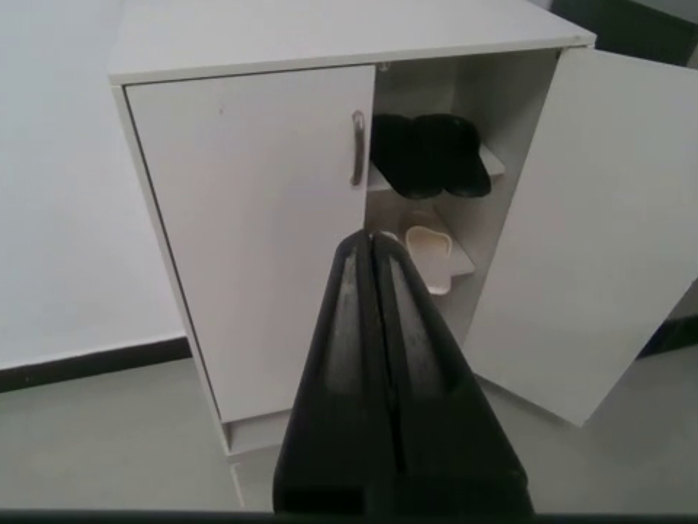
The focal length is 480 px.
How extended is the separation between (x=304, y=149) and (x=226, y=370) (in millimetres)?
450

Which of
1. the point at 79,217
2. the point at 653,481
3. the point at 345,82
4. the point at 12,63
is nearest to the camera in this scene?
the point at 345,82

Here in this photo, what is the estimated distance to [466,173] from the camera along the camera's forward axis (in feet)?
2.529

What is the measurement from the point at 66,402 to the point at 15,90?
0.748 metres

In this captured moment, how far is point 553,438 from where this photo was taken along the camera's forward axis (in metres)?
1.165

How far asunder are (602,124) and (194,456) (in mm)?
1030

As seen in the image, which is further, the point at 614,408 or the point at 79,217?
the point at 614,408

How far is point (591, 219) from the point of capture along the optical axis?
72.6 cm

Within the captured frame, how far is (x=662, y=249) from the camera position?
0.692 meters

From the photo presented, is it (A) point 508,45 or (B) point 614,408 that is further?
(B) point 614,408

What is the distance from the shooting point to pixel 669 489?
1.103 metres

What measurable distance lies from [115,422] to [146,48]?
36.18 inches

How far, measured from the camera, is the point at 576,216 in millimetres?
736

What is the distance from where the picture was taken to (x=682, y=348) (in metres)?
1.375

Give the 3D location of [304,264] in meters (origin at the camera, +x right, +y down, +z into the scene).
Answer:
(-0.068, 0.004, 0.721)

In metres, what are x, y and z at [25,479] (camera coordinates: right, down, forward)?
(-0.713, 0.479, 1.004)

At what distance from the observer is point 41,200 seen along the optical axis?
0.852 metres

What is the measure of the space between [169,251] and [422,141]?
1.489 ft

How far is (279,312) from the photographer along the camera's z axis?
77.9 centimetres

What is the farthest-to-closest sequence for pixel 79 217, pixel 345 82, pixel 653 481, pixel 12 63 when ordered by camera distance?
1. pixel 653 481
2. pixel 79 217
3. pixel 12 63
4. pixel 345 82

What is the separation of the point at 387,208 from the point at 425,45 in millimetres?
541

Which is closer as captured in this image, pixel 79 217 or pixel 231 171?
pixel 231 171

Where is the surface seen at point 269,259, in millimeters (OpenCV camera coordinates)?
(-117, -3, 693)
